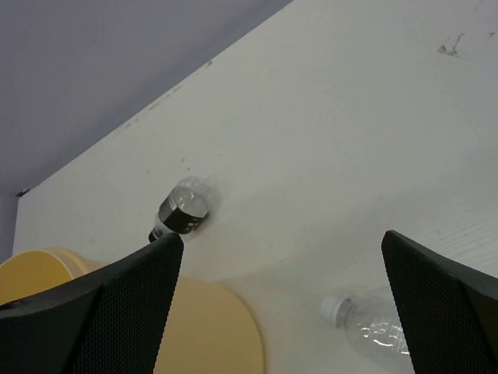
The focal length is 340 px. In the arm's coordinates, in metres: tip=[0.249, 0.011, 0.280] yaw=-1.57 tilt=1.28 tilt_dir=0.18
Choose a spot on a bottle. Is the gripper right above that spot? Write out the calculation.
Bottle: pixel (183, 212)
Going straight down, the gripper lands at: (411, 282)
Offset right in the image ≈ -0.295 m
Offset up in the image ≈ 0.106 m
Image right, in the arm's axes = (cos(yaw), sin(yaw)) = (cos(-1.57), sin(-1.57)) = (0.001, -1.000)
Image up, in the arm's axes = (-sin(yaw), cos(yaw)) = (1.000, 0.001)
Move = offset right × image right + offset up × image up = -0.295 × (0.001, -1.000) + 0.106 × (1.000, 0.001) = (0.106, 0.295) m
New position = tip + move = (0.249, 0.011) + (0.106, 0.295) = (0.355, 0.306) m
Distance to move = √(0.106² + 0.295²) = 0.313 m
Lined up (within 0.02 m)? 0.313 ≥ 0.02, so no
